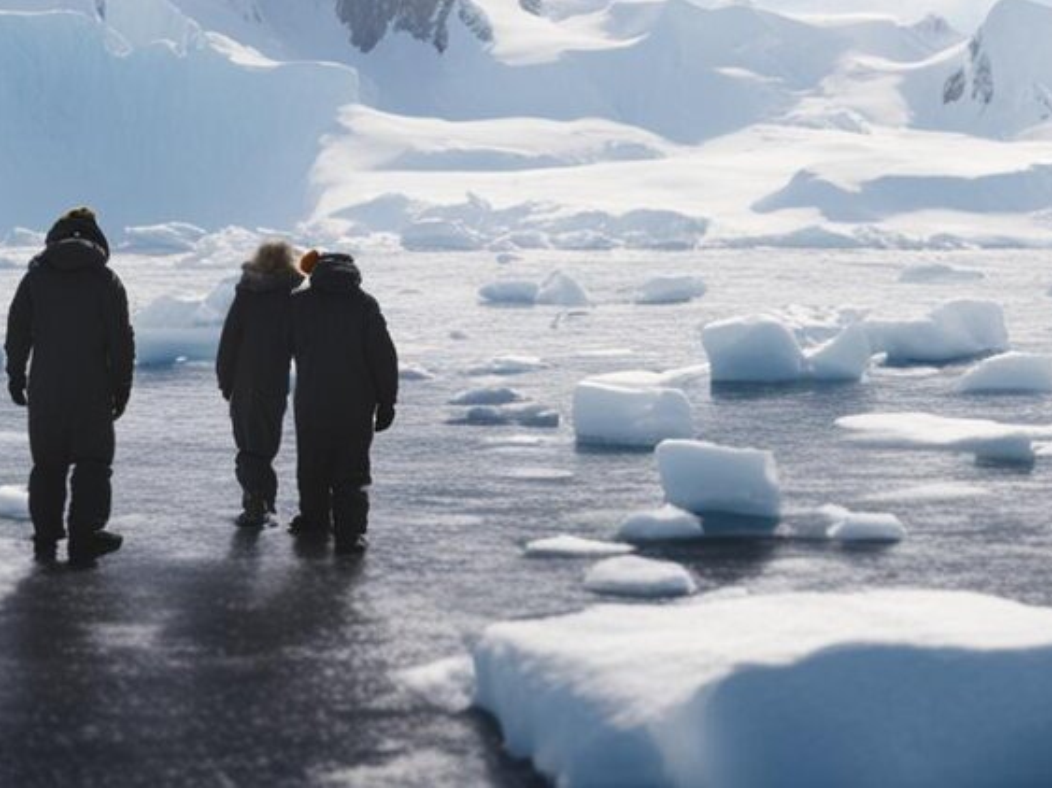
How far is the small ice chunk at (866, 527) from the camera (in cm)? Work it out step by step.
Edges: (826, 529), (906, 529)
Real size ~ 39.8 cm
Apparent size = 906 - 826 = 80 px
Focal length ~ 1810 px
Depth = focal length * real size / apparent size = 1810 * 39.8 / 80 = 900.5 cm
